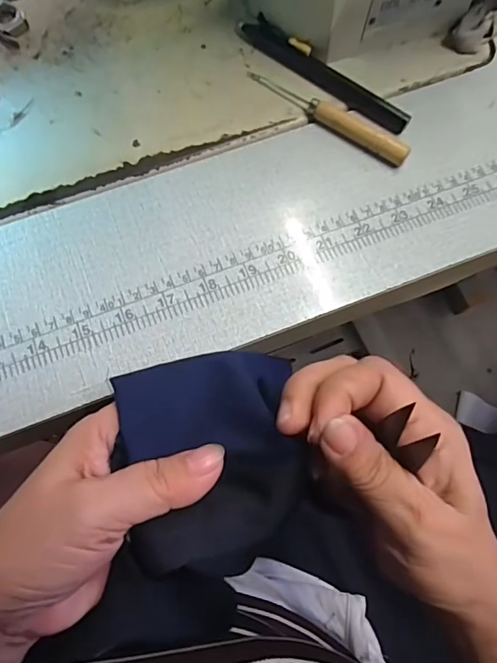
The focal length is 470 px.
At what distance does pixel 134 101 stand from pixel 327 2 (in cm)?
13.5

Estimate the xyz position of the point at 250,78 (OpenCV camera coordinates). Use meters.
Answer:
(0.001, -0.172, 0.323)

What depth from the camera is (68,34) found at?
329 mm

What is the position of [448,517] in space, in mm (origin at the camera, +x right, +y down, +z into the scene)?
(76, 71, 178)

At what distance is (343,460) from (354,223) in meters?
0.163

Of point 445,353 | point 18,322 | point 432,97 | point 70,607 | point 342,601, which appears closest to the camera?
point 70,607

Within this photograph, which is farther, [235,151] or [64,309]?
[235,151]

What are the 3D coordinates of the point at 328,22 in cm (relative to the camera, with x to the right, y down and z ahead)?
(5.0, -19.5, 30.2)

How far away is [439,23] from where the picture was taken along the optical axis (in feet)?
1.106

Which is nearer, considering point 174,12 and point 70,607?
point 70,607

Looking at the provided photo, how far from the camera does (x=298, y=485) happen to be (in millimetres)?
203

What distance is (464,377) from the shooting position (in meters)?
1.080

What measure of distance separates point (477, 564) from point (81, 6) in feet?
1.369

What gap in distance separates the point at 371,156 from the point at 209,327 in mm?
156

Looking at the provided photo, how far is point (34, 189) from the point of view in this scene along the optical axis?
289mm

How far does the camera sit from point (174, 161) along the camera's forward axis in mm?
302

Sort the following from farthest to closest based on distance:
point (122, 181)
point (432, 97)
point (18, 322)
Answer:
point (432, 97)
point (122, 181)
point (18, 322)

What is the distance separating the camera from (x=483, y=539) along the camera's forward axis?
18.4 centimetres

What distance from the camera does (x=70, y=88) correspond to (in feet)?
1.030

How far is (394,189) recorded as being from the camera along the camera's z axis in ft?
0.987

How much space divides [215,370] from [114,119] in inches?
7.73

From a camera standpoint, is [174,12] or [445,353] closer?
[174,12]

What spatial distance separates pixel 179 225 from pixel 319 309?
3.89 inches
